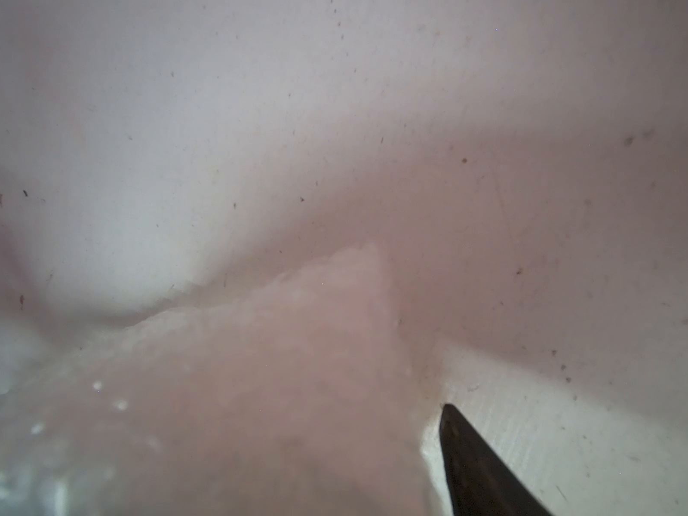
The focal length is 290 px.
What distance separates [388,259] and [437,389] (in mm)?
59

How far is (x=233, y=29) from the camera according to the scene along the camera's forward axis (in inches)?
5.33

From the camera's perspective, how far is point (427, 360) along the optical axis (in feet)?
0.424

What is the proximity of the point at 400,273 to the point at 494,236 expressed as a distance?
0.133 feet

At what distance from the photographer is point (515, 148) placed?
0.111 metres

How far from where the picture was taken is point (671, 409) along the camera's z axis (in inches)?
4.20

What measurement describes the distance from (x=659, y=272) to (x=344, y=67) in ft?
0.470

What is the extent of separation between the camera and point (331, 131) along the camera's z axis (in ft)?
0.423

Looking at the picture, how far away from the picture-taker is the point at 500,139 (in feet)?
0.368

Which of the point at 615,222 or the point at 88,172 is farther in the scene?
the point at 88,172

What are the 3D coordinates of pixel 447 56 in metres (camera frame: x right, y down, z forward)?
(0.041, -0.075, 0.114)

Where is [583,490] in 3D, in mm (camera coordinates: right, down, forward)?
(101, 91, 118)

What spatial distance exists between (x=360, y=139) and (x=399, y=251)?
0.049 meters

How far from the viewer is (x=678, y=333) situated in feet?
0.339

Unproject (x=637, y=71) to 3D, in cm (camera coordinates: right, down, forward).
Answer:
(10.3, -6.1, 9.9)

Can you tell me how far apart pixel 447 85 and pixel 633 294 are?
0.338 feet

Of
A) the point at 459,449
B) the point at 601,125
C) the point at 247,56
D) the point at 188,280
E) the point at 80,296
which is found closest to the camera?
the point at 459,449

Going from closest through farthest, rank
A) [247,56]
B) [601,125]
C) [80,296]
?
[601,125], [247,56], [80,296]

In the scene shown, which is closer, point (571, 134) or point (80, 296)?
point (571, 134)

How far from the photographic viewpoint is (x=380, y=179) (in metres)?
0.126

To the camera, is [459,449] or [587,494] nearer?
[459,449]

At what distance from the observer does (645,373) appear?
10.8 cm

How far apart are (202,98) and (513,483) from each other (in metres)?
0.180
